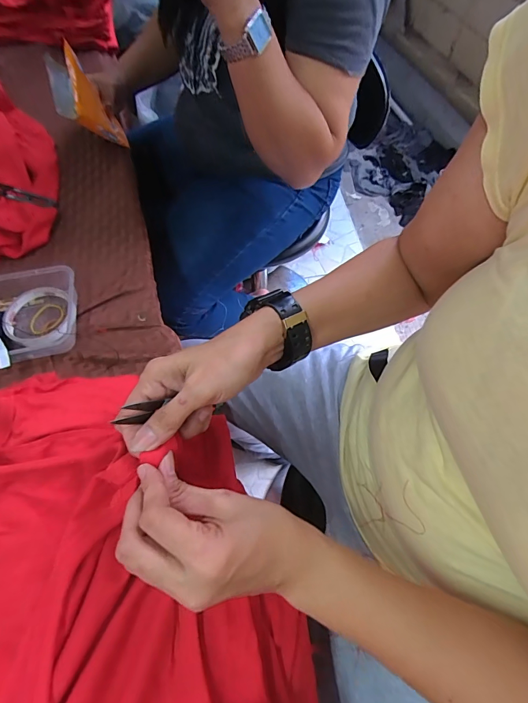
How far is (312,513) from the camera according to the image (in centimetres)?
52.2

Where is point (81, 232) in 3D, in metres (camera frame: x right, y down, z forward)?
(-0.274, -0.179, 0.552)

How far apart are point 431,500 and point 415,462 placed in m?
0.031

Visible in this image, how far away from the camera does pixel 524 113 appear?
195 millimetres

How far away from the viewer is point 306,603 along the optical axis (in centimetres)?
24.8

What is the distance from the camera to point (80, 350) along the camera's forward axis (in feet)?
1.486

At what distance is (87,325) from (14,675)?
0.341 meters

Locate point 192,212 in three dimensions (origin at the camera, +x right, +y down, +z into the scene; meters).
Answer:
(-0.135, -0.261, 0.692)

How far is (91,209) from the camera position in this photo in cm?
57.0

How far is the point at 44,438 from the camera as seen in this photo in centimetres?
30.9

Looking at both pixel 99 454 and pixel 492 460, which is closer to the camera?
pixel 492 460

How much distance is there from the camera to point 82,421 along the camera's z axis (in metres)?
0.322

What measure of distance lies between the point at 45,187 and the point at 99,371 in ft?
1.129

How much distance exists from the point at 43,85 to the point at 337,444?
887 millimetres

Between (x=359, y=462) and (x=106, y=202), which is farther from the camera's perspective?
(x=106, y=202)

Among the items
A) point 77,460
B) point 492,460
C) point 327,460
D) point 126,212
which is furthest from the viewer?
point 126,212

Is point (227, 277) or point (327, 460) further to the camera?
point (227, 277)

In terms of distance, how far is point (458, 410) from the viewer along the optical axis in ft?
0.811

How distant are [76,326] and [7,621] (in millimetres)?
307

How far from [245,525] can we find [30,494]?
18.6 cm

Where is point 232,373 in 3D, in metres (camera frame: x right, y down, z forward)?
(-0.023, 0.016, 0.271)

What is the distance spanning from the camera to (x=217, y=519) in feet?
0.798

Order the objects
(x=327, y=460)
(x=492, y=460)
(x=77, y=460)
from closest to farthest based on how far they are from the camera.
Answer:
(x=492, y=460) → (x=77, y=460) → (x=327, y=460)
